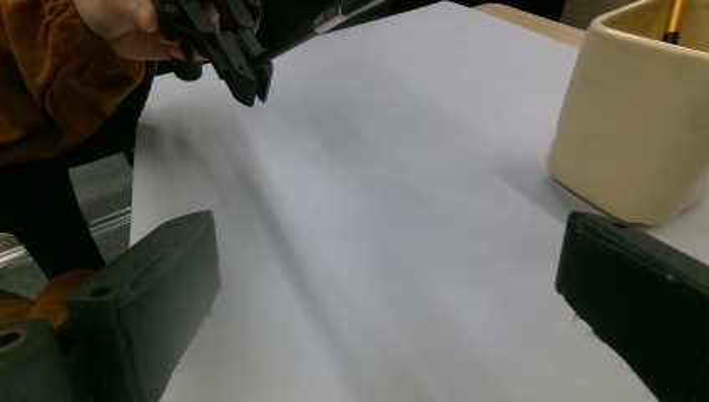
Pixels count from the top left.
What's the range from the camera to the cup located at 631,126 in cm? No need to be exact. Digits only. 20
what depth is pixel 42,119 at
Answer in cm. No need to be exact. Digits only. 30
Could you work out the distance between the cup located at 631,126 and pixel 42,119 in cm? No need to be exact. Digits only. 43
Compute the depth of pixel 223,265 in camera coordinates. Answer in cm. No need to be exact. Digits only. 25
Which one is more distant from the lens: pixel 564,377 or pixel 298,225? pixel 298,225
